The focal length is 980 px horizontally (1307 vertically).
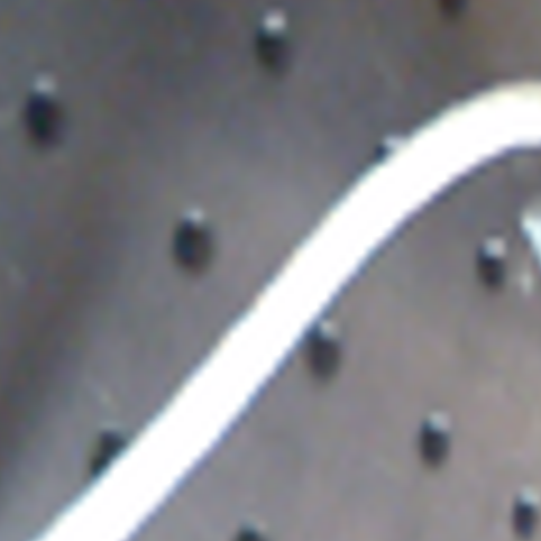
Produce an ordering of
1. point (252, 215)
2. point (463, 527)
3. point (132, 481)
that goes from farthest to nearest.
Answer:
point (463, 527)
point (252, 215)
point (132, 481)

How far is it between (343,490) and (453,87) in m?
0.05

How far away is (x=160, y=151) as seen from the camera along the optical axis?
0.13m

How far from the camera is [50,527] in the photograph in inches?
4.82

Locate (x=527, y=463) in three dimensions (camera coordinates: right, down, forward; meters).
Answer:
(0.044, 0.025, 0.164)

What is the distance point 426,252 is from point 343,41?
28mm

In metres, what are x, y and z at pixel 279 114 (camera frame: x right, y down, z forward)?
(0.001, -0.017, 0.138)

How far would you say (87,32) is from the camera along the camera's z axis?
4.85 inches

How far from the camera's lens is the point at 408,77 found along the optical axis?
0.15m

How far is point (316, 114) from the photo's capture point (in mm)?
141

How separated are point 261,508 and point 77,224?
0.133 feet

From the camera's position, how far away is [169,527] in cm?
13.1

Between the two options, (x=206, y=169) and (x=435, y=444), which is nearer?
(x=206, y=169)

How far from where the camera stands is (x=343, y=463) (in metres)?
0.14

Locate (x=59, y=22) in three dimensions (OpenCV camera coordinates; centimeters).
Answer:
(-2.7, -2.3, 12.1)

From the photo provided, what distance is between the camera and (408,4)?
14.8 cm

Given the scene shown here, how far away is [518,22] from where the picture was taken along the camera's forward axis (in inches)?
6.31

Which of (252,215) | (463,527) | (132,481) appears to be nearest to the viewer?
(132,481)

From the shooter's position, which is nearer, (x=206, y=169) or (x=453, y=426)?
(x=206, y=169)

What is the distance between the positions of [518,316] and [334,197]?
0.04 m

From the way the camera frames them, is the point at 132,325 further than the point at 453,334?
No

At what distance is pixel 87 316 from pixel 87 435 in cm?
1.2
